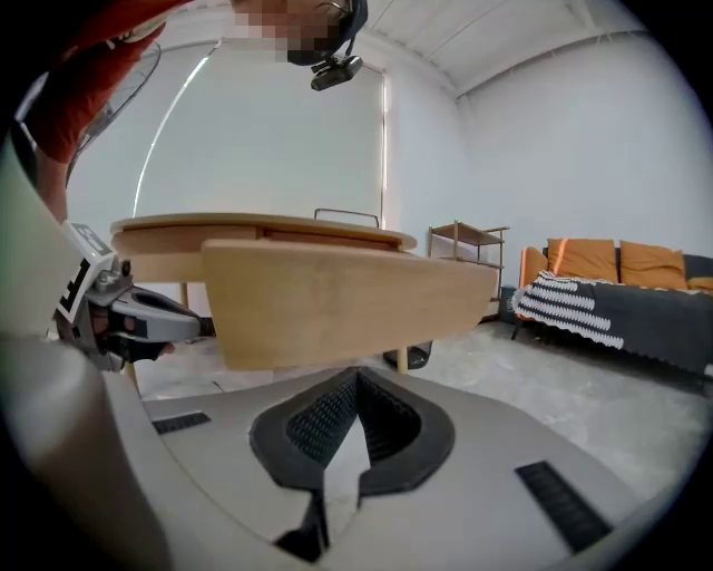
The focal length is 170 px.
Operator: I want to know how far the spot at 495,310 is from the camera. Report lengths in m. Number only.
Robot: 1.093
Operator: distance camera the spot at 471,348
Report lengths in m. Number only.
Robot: 0.671
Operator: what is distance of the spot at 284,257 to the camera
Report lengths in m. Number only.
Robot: 0.103
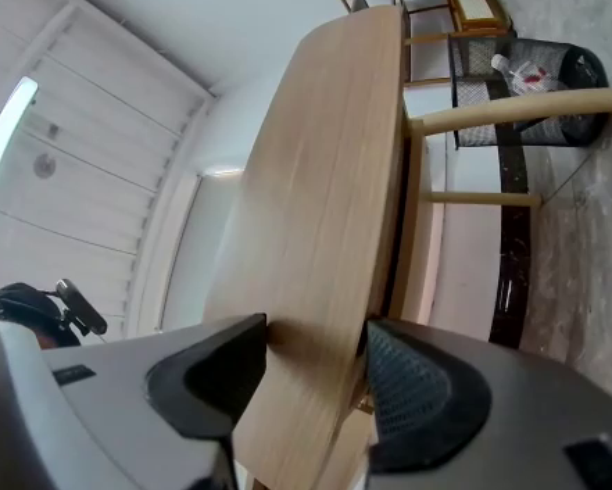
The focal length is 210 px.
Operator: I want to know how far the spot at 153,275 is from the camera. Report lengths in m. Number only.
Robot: 1.880
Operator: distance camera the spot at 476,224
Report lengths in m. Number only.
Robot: 0.531
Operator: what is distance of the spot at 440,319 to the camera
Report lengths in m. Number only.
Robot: 0.559
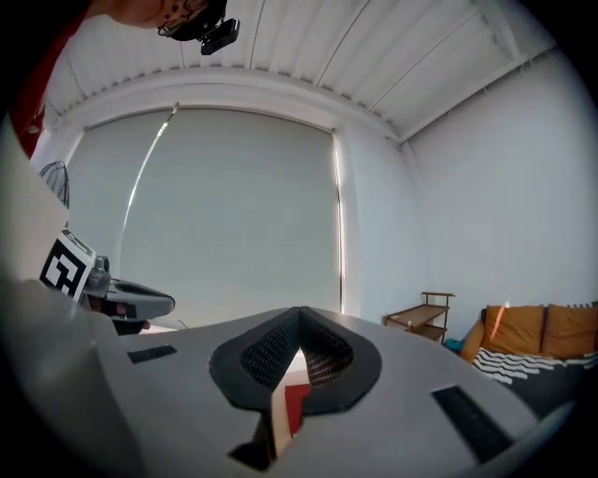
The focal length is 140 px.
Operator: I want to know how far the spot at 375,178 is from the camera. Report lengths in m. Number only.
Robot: 1.142
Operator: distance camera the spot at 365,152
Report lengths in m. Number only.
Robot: 1.173
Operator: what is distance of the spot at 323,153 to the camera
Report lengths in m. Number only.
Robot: 1.262
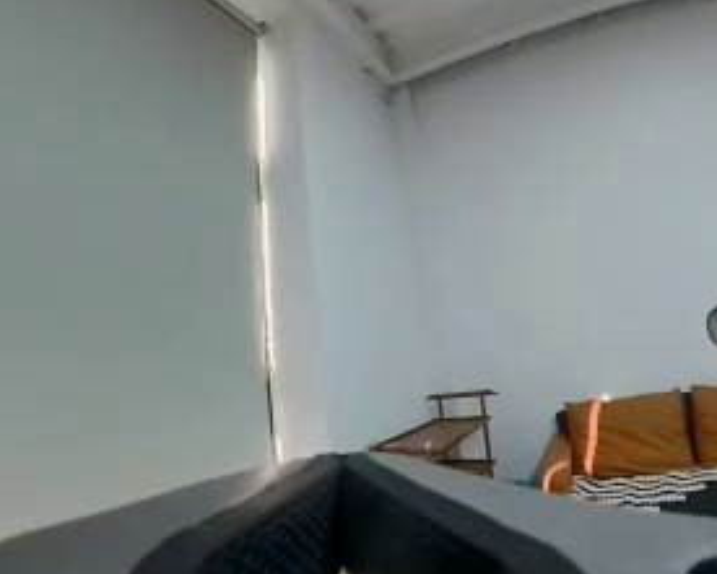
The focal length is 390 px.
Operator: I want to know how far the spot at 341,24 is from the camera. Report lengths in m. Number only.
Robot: 1.749
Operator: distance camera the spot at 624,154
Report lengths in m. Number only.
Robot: 1.711
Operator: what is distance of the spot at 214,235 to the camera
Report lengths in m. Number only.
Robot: 1.228
